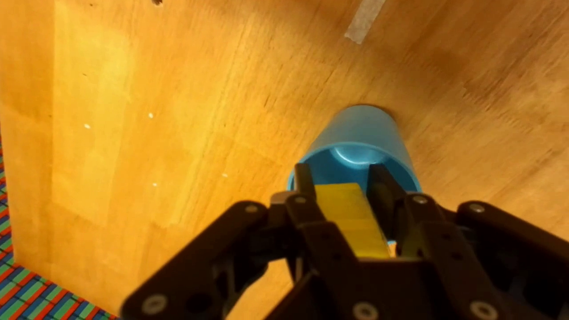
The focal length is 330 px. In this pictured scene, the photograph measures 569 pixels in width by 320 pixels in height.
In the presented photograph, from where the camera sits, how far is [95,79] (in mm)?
307

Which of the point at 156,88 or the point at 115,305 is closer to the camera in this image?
the point at 156,88

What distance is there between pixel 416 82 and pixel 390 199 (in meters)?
0.128

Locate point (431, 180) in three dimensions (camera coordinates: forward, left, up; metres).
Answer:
(0.263, -0.118, -0.015)

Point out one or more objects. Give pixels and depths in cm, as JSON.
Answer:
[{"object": "yellow block", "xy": [350, 218], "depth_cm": 14.4}]

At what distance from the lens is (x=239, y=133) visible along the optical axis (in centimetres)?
29.3

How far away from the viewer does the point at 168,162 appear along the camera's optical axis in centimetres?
33.3

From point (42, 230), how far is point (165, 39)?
1.213 feet

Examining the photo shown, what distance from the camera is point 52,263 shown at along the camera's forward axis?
502 millimetres

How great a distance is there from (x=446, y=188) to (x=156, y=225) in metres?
0.315

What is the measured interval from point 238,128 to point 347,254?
21.7 cm

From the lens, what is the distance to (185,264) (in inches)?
3.56

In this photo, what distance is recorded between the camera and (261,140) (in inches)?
11.43

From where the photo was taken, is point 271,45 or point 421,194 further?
point 271,45

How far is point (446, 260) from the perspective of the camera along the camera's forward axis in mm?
86

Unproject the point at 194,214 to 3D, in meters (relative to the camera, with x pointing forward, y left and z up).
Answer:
(0.359, 0.100, -0.058)

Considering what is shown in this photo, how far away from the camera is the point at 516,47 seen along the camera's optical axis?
20.4 centimetres
